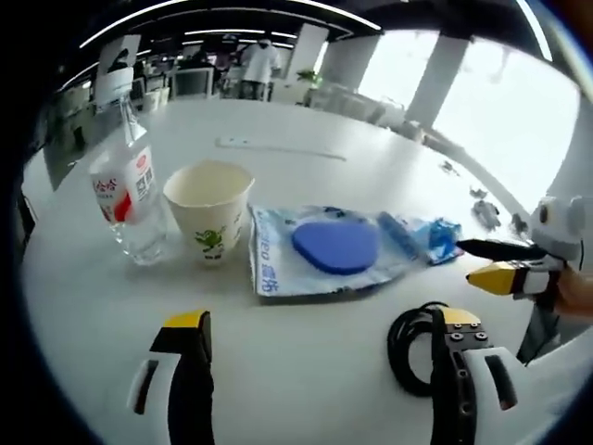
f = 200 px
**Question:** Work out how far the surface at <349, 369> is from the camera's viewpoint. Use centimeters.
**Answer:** 13.7

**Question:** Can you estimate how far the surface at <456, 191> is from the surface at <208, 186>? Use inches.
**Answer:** 31.8

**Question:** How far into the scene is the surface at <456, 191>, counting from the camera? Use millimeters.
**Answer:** 622

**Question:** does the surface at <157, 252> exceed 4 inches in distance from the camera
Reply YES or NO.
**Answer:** YES

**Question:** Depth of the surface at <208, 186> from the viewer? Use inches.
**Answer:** 6.4

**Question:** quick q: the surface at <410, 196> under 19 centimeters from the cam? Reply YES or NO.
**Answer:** NO

